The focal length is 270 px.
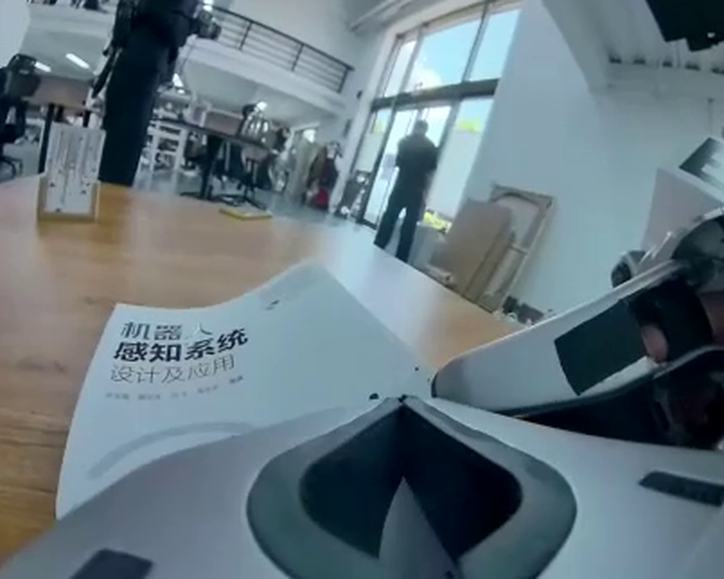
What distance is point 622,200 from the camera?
5.209 ft

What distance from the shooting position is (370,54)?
14.245ft

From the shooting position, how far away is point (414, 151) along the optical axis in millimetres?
2380

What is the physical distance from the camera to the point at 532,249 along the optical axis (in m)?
2.188

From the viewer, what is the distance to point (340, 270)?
503 millimetres

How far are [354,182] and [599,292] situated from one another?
4.212 metres

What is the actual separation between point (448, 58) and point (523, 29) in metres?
1.427

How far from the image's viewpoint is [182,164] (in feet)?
13.247

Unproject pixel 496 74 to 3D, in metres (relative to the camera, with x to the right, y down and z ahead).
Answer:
(1.676, -2.745, 2.602)

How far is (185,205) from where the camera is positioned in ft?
2.005

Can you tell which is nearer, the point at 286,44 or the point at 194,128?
the point at 194,128

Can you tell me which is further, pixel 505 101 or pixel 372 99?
pixel 372 99

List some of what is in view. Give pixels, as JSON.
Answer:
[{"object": "small upright card", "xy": [70, 173]}, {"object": "book", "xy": [198, 378]}]

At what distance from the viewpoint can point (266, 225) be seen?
26.33 inches

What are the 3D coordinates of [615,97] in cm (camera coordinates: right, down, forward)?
(224.0, -168.8, 146.6)

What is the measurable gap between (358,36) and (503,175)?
4719 millimetres

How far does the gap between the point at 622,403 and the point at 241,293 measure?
0.328 meters

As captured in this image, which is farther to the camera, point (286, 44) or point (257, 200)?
point (286, 44)
